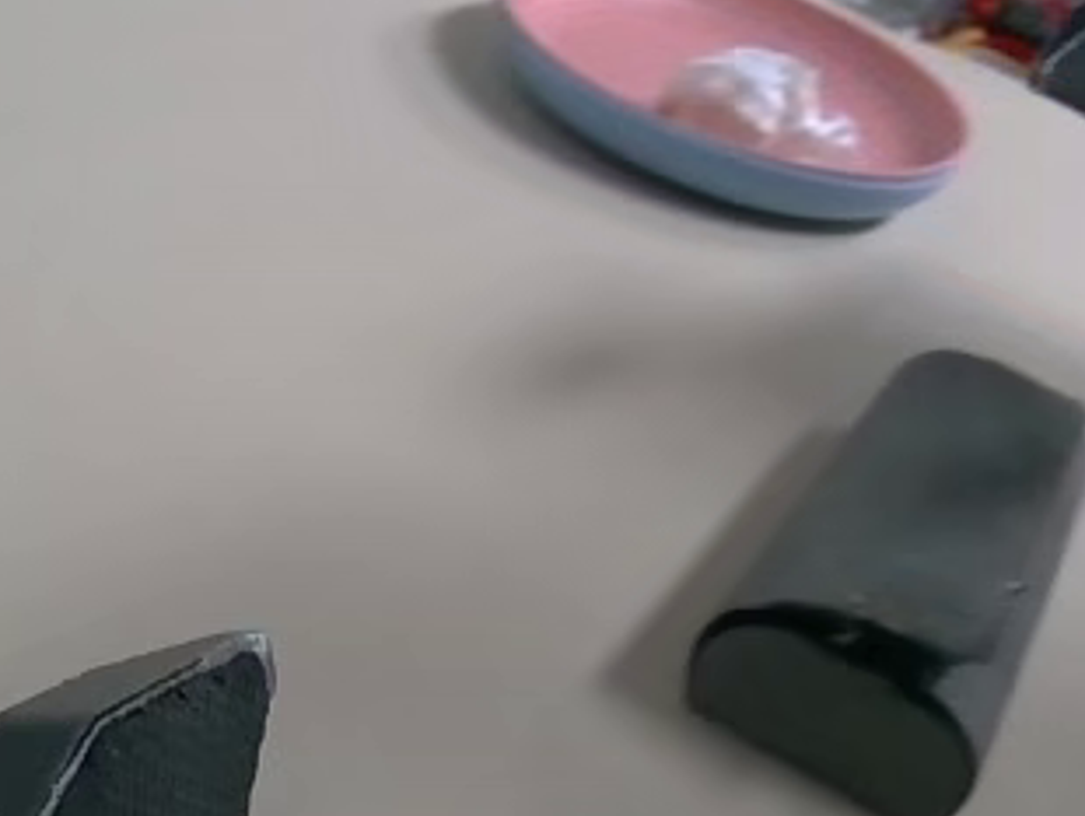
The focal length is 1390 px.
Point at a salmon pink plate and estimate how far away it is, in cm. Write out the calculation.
Position in the image: (610, 26)
Endpoints: (506, 12), (957, 163)
Size in pixels = √((957 - 506)² + (163 - 12)²) = 476 px
True size ≈ 18.3 cm
Distance = focal length · true size / size in pixels = 1390 · 18.3 / 476 = 53.4 cm
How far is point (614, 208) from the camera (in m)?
0.457
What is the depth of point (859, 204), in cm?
49.0
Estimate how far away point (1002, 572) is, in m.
0.280
